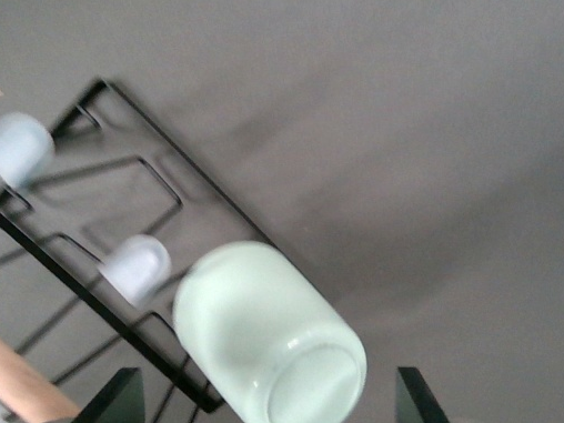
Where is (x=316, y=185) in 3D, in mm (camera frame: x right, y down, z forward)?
(25, -18, 312)

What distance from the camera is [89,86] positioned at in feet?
0.989

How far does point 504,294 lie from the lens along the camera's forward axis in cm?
32.4

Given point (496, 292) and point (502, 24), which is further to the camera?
point (496, 292)

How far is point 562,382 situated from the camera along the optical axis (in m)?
0.336

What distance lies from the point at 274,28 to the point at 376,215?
14.8 cm

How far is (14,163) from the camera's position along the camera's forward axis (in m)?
0.158

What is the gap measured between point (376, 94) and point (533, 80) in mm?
110

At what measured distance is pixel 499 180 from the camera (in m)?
0.310

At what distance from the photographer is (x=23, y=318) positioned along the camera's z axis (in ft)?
1.084

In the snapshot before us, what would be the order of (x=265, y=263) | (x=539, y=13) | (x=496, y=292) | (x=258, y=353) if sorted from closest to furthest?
(x=258, y=353) < (x=265, y=263) < (x=539, y=13) < (x=496, y=292)

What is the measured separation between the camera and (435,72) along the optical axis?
0.298 m

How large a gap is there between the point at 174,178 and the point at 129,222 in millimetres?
48

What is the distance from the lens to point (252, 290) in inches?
6.91

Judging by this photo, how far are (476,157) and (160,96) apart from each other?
0.228 m

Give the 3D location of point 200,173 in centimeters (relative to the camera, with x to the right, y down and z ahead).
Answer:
(-5.8, -2.7, 30.8)

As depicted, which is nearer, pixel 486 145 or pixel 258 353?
pixel 258 353

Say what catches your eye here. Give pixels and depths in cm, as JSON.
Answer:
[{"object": "pale green cup", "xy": [270, 346], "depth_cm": 15.4}, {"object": "black cup holder", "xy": [51, 261], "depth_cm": 31.8}]
